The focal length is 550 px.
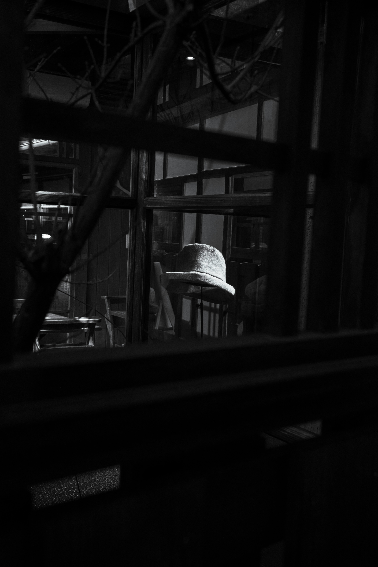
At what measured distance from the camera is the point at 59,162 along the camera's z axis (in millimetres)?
3293

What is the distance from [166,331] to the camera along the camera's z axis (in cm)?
334

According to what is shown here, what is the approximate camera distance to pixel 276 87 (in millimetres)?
2459

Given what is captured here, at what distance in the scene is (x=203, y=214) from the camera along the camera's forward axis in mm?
3031

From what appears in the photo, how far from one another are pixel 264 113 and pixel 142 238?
117 cm

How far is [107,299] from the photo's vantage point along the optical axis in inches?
145

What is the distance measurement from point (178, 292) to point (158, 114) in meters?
1.08

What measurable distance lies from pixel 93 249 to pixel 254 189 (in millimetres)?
1466

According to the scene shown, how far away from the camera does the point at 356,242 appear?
0.97 metres

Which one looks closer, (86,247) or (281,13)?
(281,13)

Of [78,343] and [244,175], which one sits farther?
[78,343]

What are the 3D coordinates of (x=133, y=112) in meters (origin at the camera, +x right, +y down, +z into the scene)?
(-0.11, -0.33, 1.08)

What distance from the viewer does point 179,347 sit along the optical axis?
2.58 feet

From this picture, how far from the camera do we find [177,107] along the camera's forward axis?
315 cm

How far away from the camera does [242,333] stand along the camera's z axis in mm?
2812

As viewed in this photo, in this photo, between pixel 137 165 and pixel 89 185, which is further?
pixel 137 165

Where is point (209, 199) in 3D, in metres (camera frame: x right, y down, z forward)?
(0.11, -0.44, 2.86)

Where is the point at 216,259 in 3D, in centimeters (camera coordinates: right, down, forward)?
(15, -13, 290)

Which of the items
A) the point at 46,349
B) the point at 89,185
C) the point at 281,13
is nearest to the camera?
the point at 89,185

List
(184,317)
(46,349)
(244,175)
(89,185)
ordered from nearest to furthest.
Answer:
(89,185) < (46,349) < (244,175) < (184,317)

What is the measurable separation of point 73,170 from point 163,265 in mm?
789

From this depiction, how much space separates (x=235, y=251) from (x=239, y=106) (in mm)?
713

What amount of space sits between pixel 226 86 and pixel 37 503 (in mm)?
1946
